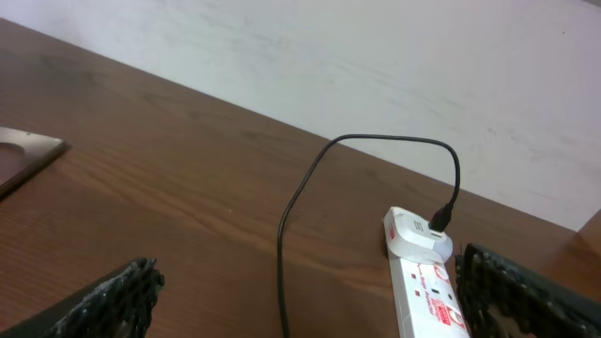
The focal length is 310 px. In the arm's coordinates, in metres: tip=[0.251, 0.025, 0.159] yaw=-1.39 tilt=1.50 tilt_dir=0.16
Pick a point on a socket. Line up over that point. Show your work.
Socket: pixel (427, 291)
Where the gripper would land: below the image
Offset right in the image ≈ 0.180 m
Offset up in the image ≈ 0.146 m
Image right, in the arm's axes = (cos(yaw), sin(yaw)) = (cos(-1.39), sin(-1.39)) = (0.180, -0.984)
Image up, in the arm's axes = (-sin(yaw), cos(yaw)) = (0.984, 0.180)
Move = offset right × image right + offset up × image up = 0.180 × (0.180, -0.984) + 0.146 × (0.984, 0.180) = (0.176, -0.151) m
Target = tip + move = (0.251, 0.025) + (0.176, -0.151) = (0.427, -0.126) m
Length of the move = √(0.176² + (-0.151)²) = 0.232 m
Already lined up (within 0.02 m)? 0.232 ≥ 0.02, so no
